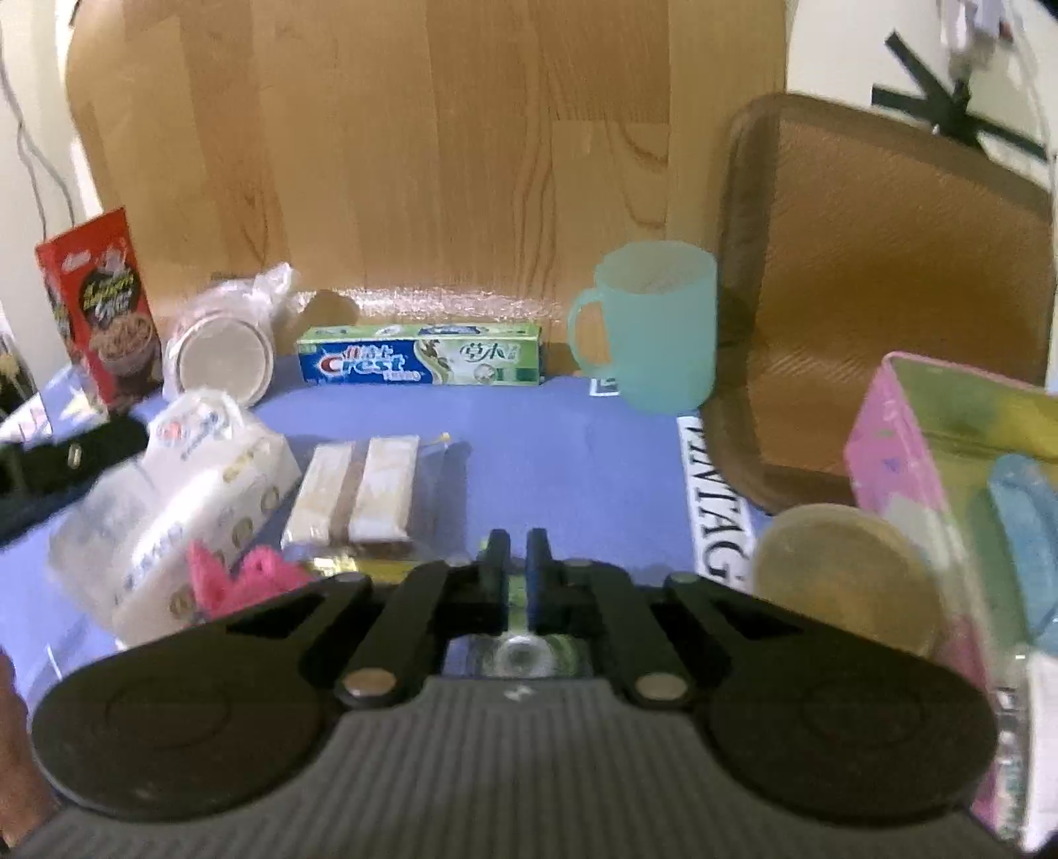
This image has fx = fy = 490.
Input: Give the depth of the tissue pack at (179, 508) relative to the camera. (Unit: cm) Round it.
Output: 20 cm
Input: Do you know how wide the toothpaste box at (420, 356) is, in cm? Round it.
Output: 4 cm
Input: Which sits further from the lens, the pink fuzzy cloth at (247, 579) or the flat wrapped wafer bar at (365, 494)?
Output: The flat wrapped wafer bar
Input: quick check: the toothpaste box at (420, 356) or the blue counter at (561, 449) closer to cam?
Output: The blue counter
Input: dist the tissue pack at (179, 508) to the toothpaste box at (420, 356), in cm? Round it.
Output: 21 cm
